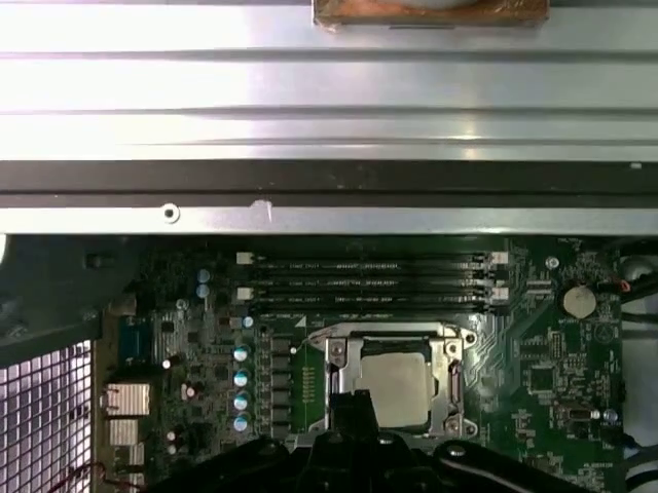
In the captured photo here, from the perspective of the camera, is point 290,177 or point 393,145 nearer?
point 290,177

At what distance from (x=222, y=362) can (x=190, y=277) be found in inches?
2.16

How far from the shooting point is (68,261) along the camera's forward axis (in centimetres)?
14.7

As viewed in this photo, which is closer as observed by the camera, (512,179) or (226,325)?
(512,179)

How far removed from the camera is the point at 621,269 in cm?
26.7

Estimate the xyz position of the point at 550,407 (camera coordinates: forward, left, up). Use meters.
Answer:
(0.249, -0.138, -0.097)

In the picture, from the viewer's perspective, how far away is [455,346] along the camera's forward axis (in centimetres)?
24.4

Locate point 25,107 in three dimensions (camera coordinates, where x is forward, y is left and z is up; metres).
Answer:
(0.276, 0.206, 0.098)

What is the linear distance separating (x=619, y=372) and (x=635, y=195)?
0.667 feet

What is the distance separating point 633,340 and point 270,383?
238mm

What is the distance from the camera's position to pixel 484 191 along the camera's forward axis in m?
0.100

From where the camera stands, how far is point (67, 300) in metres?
0.158

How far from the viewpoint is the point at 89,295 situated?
173mm

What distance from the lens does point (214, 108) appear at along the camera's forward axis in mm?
277

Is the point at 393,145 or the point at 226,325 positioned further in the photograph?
the point at 393,145

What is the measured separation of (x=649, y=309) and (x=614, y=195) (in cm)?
22.6

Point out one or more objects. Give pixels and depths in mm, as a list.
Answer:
- cpu cover (346, 352): 243 mm

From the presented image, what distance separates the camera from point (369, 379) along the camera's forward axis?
23.9cm
